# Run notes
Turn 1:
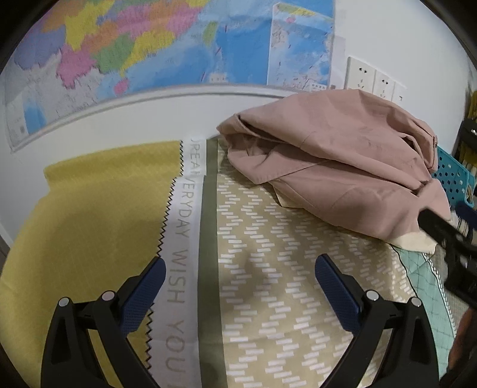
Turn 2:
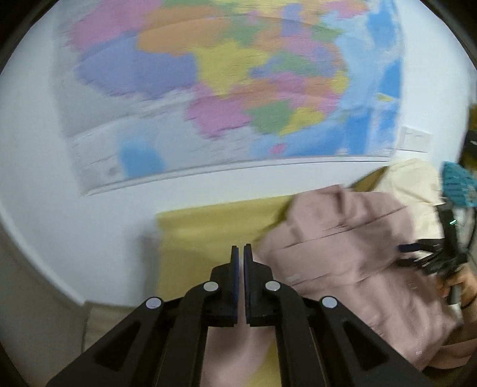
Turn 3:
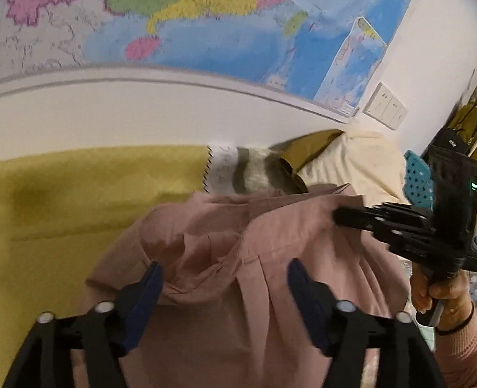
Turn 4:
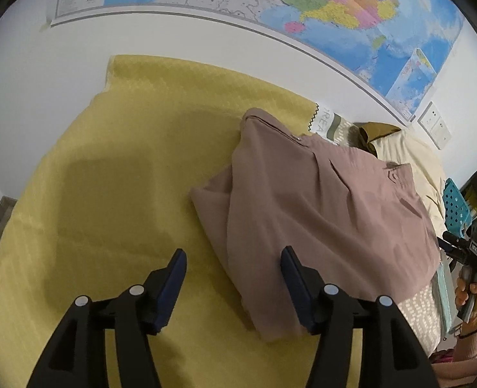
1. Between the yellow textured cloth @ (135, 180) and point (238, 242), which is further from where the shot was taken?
The yellow textured cloth @ (135, 180), it's more distant.
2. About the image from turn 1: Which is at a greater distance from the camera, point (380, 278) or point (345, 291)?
Point (380, 278) is further.
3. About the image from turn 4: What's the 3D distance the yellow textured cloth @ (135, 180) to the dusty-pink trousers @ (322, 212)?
Roughly 171mm in a straight line.
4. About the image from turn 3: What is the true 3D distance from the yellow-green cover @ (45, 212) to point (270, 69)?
Close to 327mm.
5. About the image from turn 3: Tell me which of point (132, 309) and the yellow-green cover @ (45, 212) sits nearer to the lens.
Point (132, 309), I think.
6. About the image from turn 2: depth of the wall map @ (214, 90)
Looks like 291mm.
